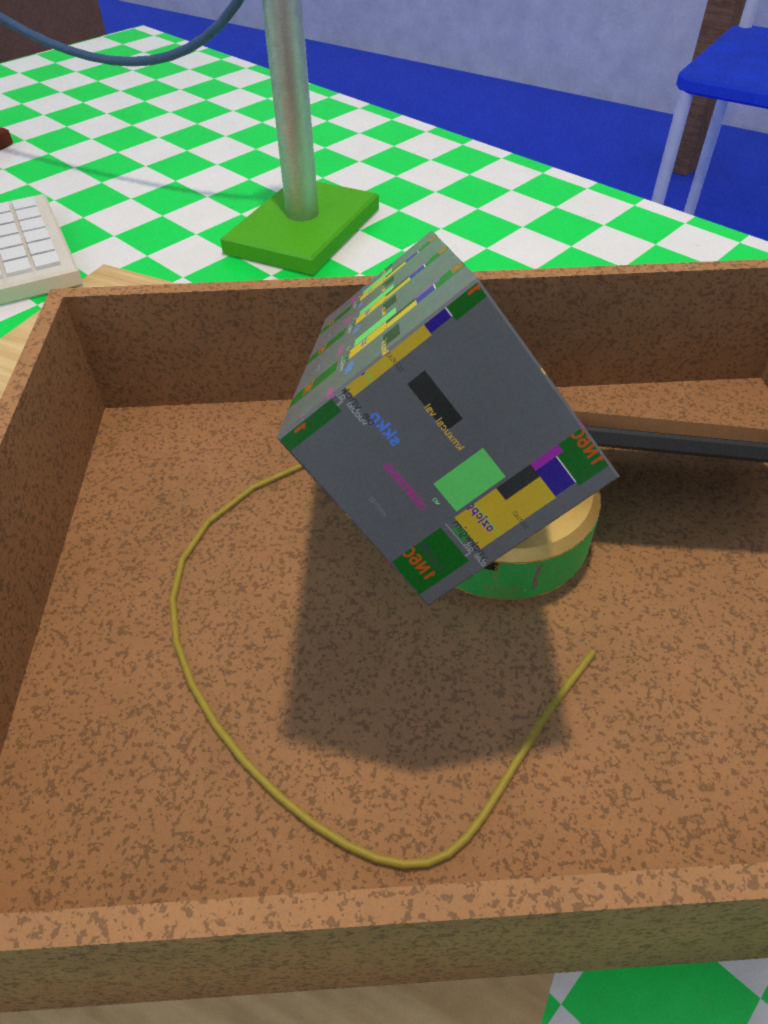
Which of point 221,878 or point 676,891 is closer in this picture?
point 676,891

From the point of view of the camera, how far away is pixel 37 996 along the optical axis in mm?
217

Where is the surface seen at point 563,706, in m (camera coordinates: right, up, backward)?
(0.072, -0.078, -0.296)

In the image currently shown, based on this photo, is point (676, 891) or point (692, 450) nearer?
point (676, 891)

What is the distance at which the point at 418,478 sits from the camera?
20.9 centimetres

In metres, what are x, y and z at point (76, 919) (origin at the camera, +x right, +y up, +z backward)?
(-0.076, -0.100, -0.182)

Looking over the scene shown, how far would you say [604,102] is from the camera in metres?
2.629

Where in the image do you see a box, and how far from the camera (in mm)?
[437,423], 202 mm

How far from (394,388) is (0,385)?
13.47 inches

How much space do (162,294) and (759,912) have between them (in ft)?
1.148

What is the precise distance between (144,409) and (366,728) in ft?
0.771

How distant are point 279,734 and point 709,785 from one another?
16.3 centimetres

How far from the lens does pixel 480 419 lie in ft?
0.663

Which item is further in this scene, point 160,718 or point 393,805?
point 160,718

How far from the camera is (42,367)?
342mm

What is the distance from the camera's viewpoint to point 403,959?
21.0 centimetres

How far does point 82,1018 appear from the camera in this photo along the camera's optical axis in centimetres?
23.1

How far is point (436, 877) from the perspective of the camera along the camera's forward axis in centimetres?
25.4
